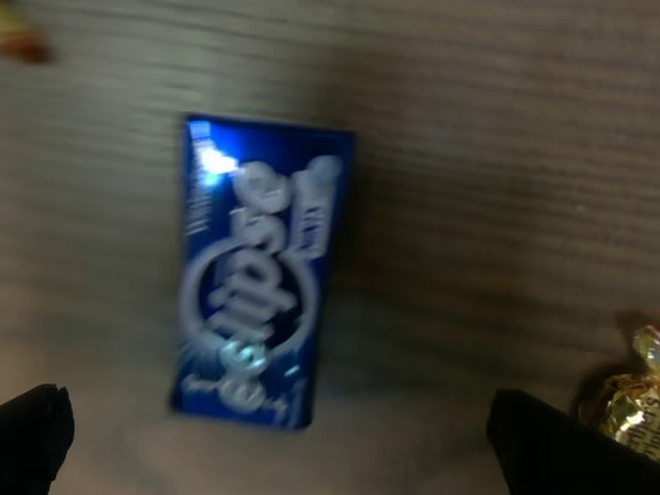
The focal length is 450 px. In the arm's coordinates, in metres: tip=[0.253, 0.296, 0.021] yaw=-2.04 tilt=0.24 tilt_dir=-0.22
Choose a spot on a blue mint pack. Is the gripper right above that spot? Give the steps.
Blue mint pack: at (264, 169)
Where the gripper would land: (289, 365)
Error right in the picture ≈ -0.007 m
Error up in the picture ≈ 0.047 m
Picture right, in the arm's axes = (cos(yaw), sin(yaw)) = (cos(-2.04), sin(-2.04)) = (-0.452, -0.892)
Picture up, in the arm's axes = (-sin(yaw), cos(yaw)) = (0.892, -0.452)
Move = error right · picture right + error up · picture up = -0.007 · (-0.452, -0.892) + 0.047 · (0.892, -0.452) = (0.045, -0.015) m
Goal = tip + move = (0.253, 0.296) + (0.045, -0.015) = (0.298, 0.281) m
Distance to move = √(0.045² + (-0.015)²) = 0.047 m
Lined up (within 0.02 m)? 0.047 ≥ 0.02, so no
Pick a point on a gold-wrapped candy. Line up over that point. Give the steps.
Gold-wrapped candy: at (637, 411)
Where the gripper would land: (289, 365)
Error right in the picture ≈ 0.095 m
Error up in the picture ≈ -0.018 m
Picture right, in the arm's axes = (cos(yaw), sin(yaw)) = (cos(-2.04), sin(-2.04)) = (-0.452, -0.892)
Picture up, in the arm's axes = (-sin(yaw), cos(yaw)) = (0.892, -0.452)
Move = error right · picture right + error up · picture up = 0.095 · (-0.452, -0.892) + (-0.018) · (0.892, -0.452) = (-0.059, -0.077) m
Goal = tip + move = (0.253, 0.296) + (-0.059, -0.077) = (0.194, 0.219) m
Distance to move = √((-0.059)² + (-0.077)²) = 0.097 m
Lined up already (within 0.02 m)? 0.097 ≥ 0.02, so no
